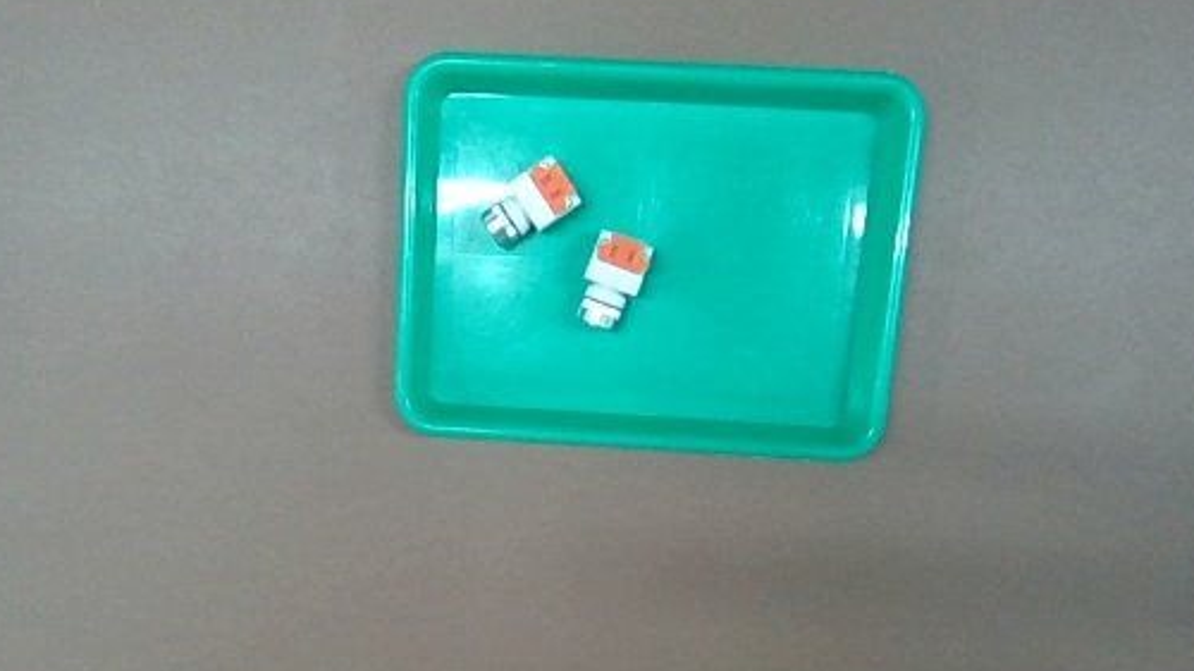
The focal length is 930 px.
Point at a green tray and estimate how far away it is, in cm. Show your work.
Position in the image: (767, 180)
Endpoints: (402, 243), (902, 268)
Span in the image = sqrt((902 - 402)^2 + (268 - 243)^2) = 501 px
Real span: about 33.6 cm
Distance from the camera = focal length * real span / span in the image = 930 * 33.6 / 501 = 62.4 cm
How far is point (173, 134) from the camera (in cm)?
64.2
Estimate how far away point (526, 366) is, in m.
0.663
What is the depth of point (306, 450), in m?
0.683
